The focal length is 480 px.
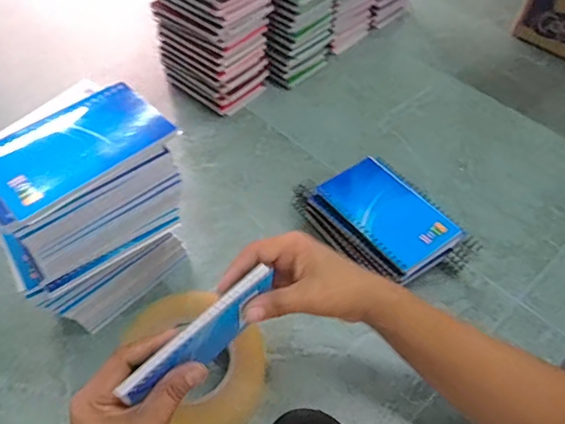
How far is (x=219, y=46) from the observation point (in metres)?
0.616

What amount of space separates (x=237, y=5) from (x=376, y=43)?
1.010 feet

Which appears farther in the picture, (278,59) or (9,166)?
(278,59)

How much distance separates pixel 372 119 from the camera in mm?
689

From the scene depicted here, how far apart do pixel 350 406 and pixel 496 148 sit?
1.362 ft

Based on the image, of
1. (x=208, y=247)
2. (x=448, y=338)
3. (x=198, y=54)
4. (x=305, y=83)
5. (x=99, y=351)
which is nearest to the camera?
(x=448, y=338)

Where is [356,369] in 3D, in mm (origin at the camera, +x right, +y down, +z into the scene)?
(72, 153, 476)

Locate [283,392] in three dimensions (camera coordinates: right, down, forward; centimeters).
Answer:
(0.1, 17.2, 46.2)

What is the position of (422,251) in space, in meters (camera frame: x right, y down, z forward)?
(0.138, 0.039, 0.488)

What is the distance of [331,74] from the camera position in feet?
2.489

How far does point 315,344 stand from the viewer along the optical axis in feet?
1.610

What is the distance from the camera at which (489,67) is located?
0.780 m

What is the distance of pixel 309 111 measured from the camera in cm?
69.8

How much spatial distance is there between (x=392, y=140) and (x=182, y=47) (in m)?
0.316

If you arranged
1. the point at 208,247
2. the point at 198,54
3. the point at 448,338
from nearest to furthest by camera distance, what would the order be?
the point at 448,338 < the point at 208,247 < the point at 198,54

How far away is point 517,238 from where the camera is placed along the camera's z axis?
1.909 feet

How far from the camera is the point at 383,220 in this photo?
509mm

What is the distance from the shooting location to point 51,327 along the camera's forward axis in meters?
0.491

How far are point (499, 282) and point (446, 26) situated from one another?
49.4cm

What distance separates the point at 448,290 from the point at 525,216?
156 millimetres

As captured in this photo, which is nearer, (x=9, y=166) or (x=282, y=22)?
(x=9, y=166)

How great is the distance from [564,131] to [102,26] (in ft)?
2.412

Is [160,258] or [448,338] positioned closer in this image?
[448,338]
